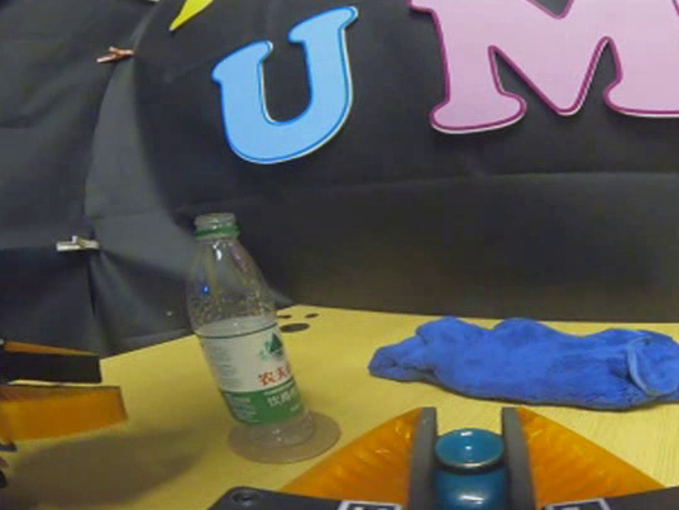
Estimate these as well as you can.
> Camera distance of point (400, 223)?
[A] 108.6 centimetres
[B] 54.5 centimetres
B
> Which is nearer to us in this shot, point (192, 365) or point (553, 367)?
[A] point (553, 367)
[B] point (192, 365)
A
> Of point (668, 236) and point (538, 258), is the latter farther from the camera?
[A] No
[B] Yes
B
